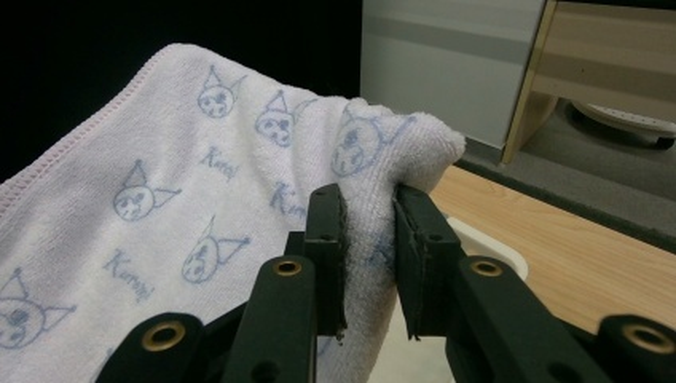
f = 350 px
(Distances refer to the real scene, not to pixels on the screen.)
Operator: distance pixel (x=554, y=236) and pixel (x=644, y=104)
Reply in plain English.
Robot: ~102.1 centimeters
Operator: Find the towel. Give the pixel, then the depth in cm.
Robot: (x=200, y=198), 13.7 centimeters
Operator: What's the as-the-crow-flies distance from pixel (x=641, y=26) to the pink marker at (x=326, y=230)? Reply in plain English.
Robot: I can't answer that: there isn't a pink marker in the photo.
